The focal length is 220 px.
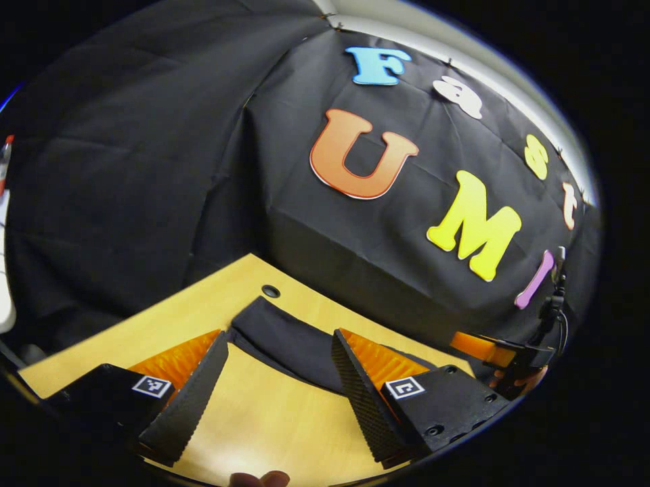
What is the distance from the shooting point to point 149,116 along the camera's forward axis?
340mm

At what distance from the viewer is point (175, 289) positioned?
658 mm

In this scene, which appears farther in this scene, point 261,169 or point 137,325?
point 261,169

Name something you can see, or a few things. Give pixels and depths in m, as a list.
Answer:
- single dark leg (286,341): 0.368 m

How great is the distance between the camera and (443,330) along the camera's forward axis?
0.64m

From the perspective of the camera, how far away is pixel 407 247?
0.61m

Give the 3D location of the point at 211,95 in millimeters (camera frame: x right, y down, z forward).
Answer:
(-303, -511, 432)

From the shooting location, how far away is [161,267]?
0.59 metres

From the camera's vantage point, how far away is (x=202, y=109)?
44.3 centimetres

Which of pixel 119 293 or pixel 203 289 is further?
pixel 119 293

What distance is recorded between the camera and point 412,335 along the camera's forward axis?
66.5 cm

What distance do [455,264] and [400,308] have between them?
9.26 inches

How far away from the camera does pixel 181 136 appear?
44.7cm

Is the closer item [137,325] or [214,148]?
[137,325]

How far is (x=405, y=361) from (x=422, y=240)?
0.56 meters

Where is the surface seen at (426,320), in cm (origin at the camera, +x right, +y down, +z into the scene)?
(36.1, 29.3, 64.9)

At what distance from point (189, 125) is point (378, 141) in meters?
0.56

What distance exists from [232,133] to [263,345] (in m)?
0.67
